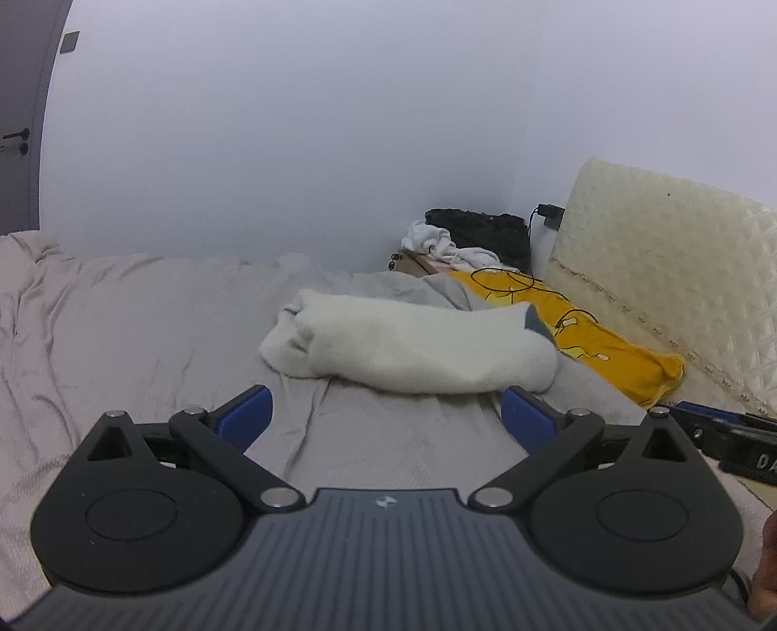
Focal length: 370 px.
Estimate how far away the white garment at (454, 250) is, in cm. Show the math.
Actual span ≈ 36.6 cm
Opposite edges: (408, 232), (495, 267)
Span in pixels = sqrt((495 - 408)^2 + (267 - 232)^2) = 94 px
Distance = focal length * actual span / span in pixels = 370 * 36.6 / 94 = 144.1 cm
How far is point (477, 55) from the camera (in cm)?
116.3
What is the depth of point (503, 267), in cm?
128.9
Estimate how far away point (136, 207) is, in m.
1.073
